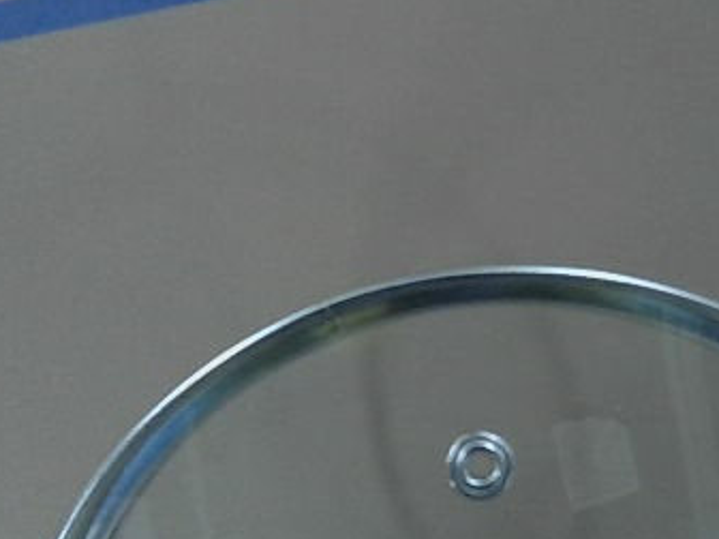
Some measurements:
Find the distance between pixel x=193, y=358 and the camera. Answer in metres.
0.260 metres
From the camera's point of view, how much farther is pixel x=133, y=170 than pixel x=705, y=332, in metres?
0.070 metres
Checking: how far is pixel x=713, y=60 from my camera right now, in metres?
0.242 metres
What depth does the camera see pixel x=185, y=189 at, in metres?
0.256 metres
